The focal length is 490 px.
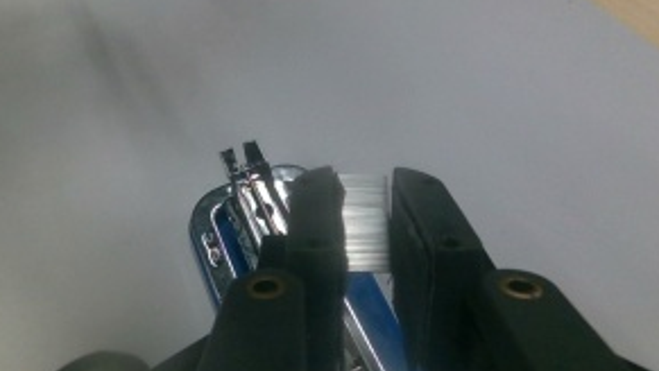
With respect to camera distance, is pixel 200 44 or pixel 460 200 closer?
pixel 460 200

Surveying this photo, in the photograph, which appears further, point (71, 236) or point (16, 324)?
point (71, 236)

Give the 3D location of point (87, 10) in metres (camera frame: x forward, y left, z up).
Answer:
(0.304, 0.153, 0.111)

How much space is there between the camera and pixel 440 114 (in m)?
0.244

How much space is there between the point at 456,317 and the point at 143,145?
19.7 centimetres

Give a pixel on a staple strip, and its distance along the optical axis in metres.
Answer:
(361, 225), 0.097 metres

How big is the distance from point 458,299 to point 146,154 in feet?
0.632

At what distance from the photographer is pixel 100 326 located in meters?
0.183

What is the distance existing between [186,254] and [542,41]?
0.719 feet

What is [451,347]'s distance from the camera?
7.8 centimetres

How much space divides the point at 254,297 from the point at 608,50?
0.890ft

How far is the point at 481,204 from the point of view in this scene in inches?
8.32

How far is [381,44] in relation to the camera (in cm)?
27.6

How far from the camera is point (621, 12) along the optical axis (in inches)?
12.56

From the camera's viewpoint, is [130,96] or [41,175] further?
[130,96]

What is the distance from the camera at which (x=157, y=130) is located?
242 millimetres

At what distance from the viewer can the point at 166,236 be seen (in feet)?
0.676

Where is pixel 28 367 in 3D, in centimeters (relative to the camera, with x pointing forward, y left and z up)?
(17.4, 10.8, -6.6)
